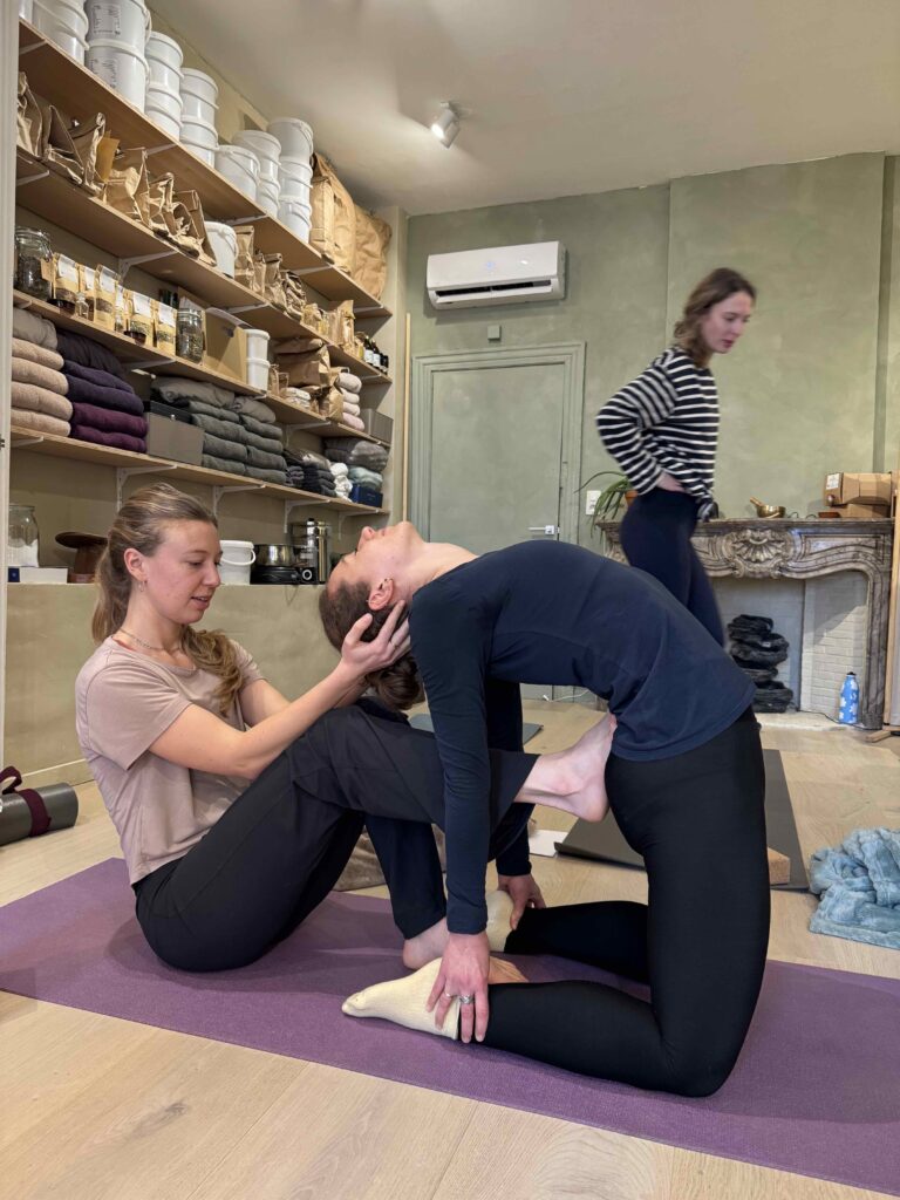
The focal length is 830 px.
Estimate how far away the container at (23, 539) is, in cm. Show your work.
Endpoints: (23, 505), (23, 567)
True span ≈ 20.2 cm
Span in pixels = 567 - 505 = 62 px
Distance from the camera = focal length * true span / span in pixels = 830 * 20.2 / 62 = 270.4 cm
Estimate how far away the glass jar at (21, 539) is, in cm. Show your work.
Endpoints: (23, 505), (23, 567)
True span ≈ 20.2 cm
Span in pixels = 567 - 505 = 62 px
Distance from the camera = focal length * true span / span in pixels = 830 * 20.2 / 62 = 270.4 cm
